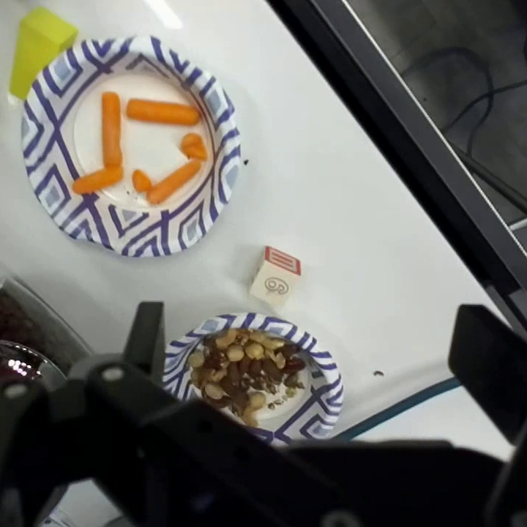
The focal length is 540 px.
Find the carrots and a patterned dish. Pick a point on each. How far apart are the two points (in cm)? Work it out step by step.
Carrots: pixel (162, 113), depth ≈ 36.7 cm
Patterned dish: pixel (225, 146), depth ≈ 34.6 cm
Offset in the image plane ≈ 5.0 cm
Depth offset = 36.7 - 34.6 = 2.1 cm
Total distance = sqrt(offset in the image plane^2 + depth offset^2) = sqrt(5.0^2 + 2.1^2) = 5.4 cm
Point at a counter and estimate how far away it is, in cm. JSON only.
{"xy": [318, 168], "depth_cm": 38.1}
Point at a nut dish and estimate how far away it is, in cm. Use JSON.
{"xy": [327, 377], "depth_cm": 41.2}
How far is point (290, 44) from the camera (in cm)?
35.1
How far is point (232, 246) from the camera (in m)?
0.415
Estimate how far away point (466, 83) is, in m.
1.091
